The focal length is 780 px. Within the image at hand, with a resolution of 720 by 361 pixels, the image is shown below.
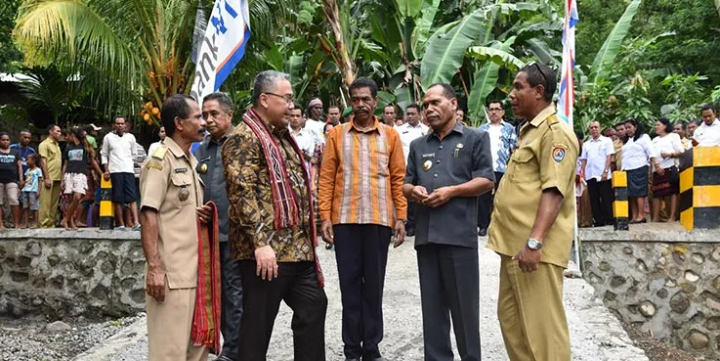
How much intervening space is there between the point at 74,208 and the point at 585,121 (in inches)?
394

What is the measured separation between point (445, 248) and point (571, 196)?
962mm

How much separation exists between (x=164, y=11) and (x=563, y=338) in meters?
9.76

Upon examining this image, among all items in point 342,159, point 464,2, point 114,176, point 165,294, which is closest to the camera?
point 165,294

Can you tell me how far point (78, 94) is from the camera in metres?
15.7

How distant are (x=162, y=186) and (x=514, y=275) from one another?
1.94 m

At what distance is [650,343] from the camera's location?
8023mm

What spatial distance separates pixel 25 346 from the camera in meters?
9.25

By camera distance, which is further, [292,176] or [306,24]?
[306,24]

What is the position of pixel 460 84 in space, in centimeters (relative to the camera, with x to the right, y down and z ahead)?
(213, -202, 1655)

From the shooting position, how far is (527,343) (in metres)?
4.14

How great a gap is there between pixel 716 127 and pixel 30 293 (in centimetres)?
984

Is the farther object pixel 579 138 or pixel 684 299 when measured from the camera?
pixel 579 138

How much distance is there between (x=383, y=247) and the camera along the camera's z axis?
17.8ft

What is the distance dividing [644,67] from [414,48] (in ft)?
29.6

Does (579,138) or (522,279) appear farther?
(579,138)

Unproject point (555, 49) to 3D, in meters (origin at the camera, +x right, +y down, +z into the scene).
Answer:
(4.48, -3.00, 17.97)

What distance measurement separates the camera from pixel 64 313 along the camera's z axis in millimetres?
10523

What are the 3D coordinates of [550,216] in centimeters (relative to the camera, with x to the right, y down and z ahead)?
(97, 18, 400)

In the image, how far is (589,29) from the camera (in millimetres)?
25859

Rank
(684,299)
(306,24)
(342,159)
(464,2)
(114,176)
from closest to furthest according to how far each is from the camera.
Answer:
1. (342,159)
2. (684,299)
3. (114,176)
4. (306,24)
5. (464,2)

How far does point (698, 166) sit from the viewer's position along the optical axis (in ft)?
30.3

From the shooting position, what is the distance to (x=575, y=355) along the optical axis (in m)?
5.68
